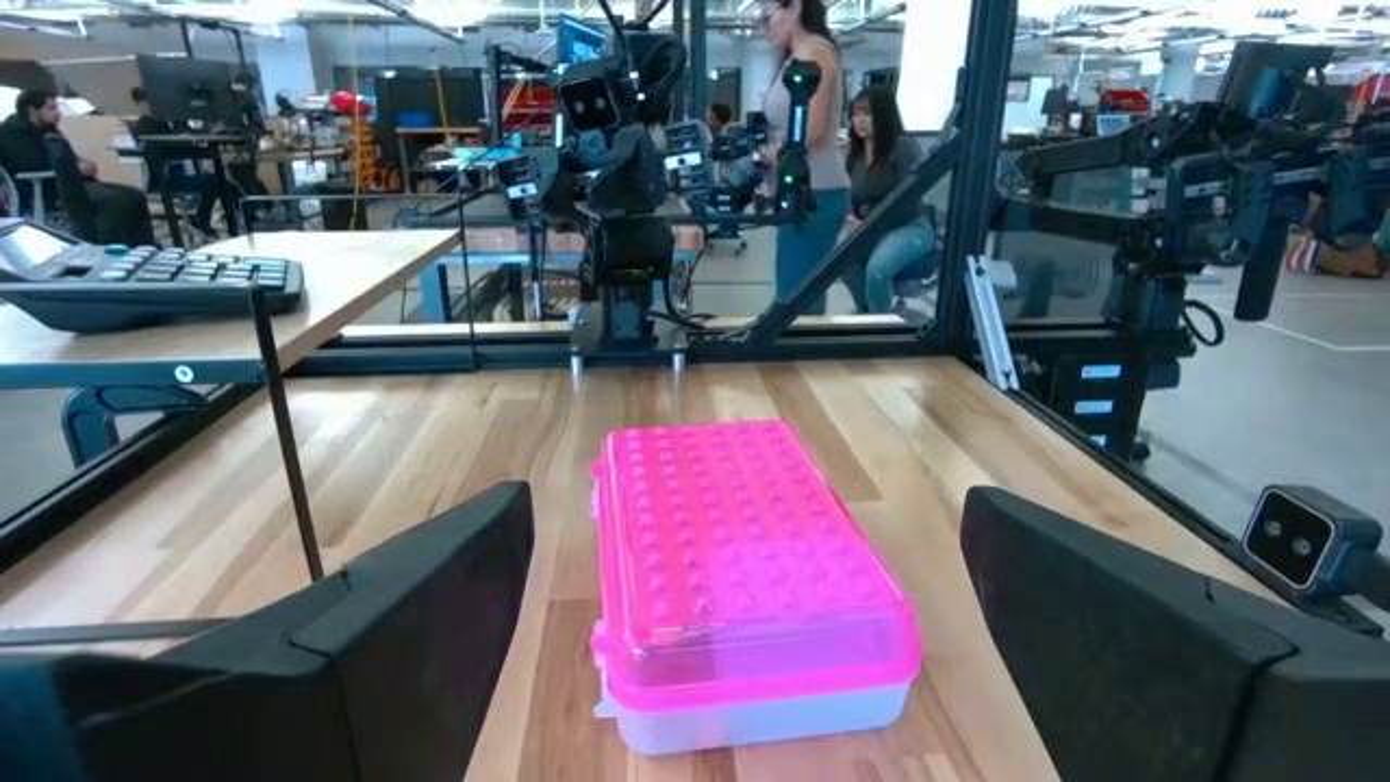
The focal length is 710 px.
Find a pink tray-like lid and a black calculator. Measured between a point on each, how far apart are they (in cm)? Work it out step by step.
Pink tray-like lid: pixel (754, 604), depth ≈ 27.8 cm
Black calculator: pixel (94, 289), depth ≈ 32.9 cm
Offset across the image ≈ 33.6 cm
Depth offset = 32.9 - 27.8 = 5.1 cm
Straight-line distance = √(offset across the image² + depth offset²) = √(33.6² + 5.1²) = 34.0 cm
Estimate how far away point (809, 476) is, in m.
0.377
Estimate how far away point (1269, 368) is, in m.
3.035
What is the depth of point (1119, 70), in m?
3.362
